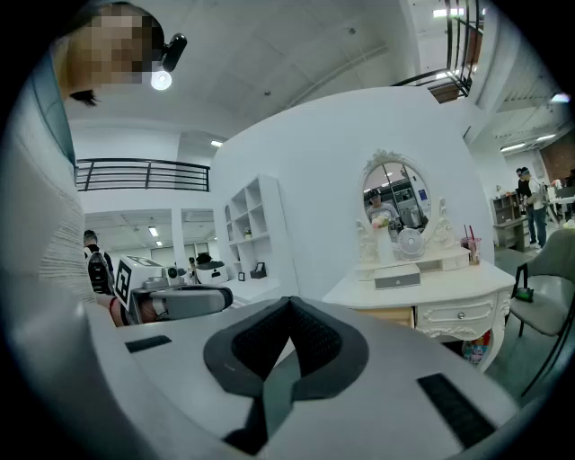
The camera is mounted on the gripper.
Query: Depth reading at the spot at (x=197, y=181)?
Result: 304.0 centimetres.
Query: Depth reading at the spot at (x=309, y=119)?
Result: 117.5 centimetres.
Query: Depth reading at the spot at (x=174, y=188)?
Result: 258.8 centimetres.
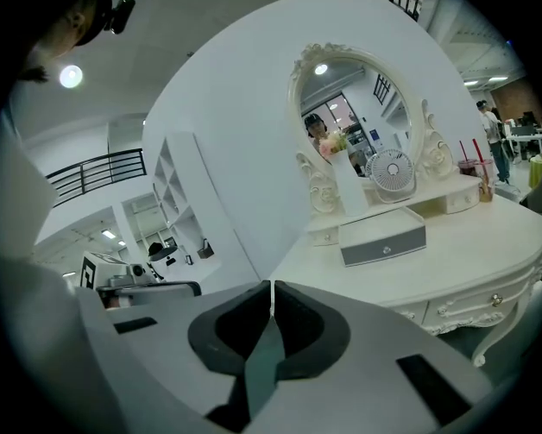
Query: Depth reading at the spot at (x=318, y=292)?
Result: 8.2 centimetres.
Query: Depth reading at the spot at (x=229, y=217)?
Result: 104.4 centimetres.
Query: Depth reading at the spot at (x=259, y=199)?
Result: 82.7 centimetres.
